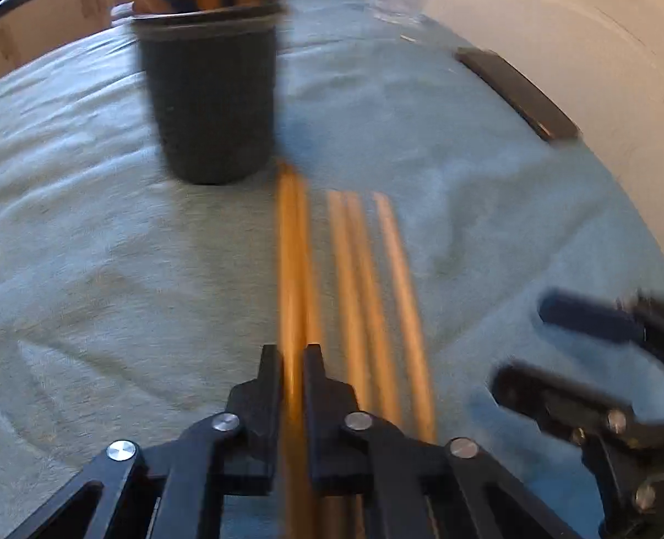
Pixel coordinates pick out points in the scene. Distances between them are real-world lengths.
### I want to know how far the point at (534, 424) is from the point at (344, 186). Tell me briefly.
About 6.5 inches, straight-line.

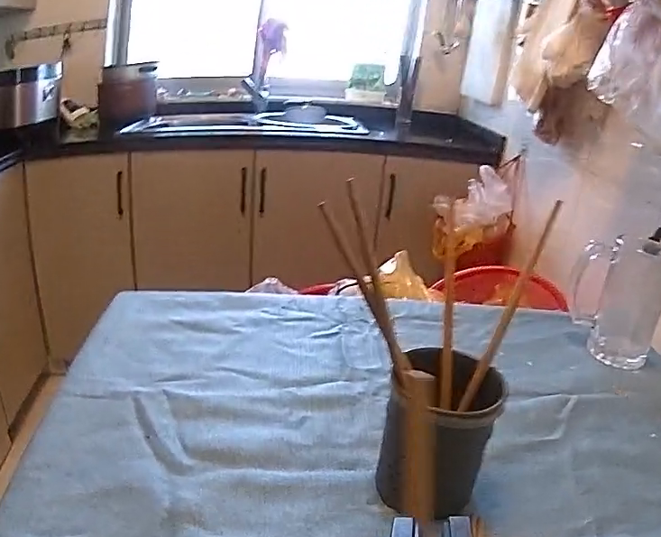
### I want to know how far the point at (380, 532) is from the point at (377, 139). Tell me briefly.
About 52.1 inches, straight-line.

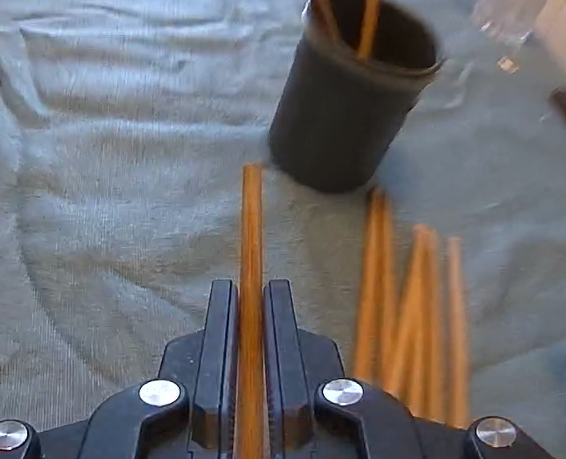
### I want to know how far the point at (86, 94) is from the point at (425, 308). Tell me briefly.
About 9.9 inches, straight-line.

